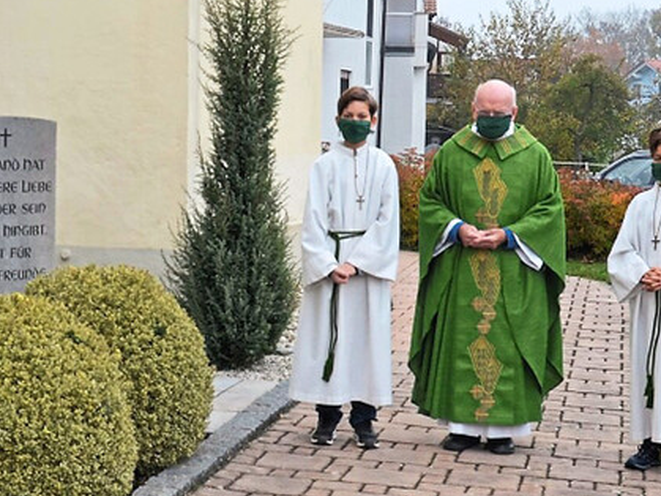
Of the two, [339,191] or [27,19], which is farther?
[27,19]

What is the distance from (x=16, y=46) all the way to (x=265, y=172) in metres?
3.23

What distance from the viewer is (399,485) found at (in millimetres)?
6813

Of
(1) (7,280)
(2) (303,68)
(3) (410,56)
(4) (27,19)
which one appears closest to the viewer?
(1) (7,280)

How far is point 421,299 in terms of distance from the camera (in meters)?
7.81

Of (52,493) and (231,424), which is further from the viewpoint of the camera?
(231,424)

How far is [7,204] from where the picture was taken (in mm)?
8934

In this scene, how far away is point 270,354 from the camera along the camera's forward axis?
34.2 ft

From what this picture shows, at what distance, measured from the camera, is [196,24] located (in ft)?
38.7

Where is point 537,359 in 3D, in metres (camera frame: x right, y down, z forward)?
(1.19, 0.64, 7.61)

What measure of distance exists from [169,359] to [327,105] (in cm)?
2855

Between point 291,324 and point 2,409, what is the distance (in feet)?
22.3

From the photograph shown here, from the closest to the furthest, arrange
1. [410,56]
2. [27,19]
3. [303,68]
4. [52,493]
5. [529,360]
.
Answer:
1. [52,493]
2. [529,360]
3. [27,19]
4. [303,68]
5. [410,56]

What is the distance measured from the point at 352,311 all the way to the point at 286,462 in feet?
3.31

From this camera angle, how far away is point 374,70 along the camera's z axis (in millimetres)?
42803

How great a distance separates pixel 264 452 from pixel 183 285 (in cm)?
293

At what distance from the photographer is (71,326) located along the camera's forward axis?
5810 mm

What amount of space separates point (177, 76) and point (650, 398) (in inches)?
235

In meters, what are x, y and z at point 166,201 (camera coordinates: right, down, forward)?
(-1.47, -0.42, 11.88)

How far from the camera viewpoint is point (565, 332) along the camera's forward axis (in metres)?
12.6

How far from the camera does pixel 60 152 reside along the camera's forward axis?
11936mm

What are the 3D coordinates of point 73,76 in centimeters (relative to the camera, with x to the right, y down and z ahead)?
(-230, -153, 1188)
